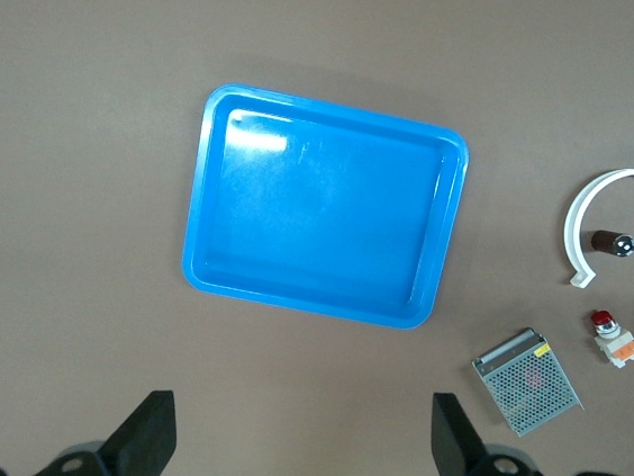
At which pixel can you see a blue tray, and how far away, in centimeters? If it isn't there, say 'none'. (322, 201), 58 cm
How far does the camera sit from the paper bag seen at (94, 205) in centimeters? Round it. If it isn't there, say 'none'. none
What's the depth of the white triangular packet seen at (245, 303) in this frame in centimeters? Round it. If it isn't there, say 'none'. none
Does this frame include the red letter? No
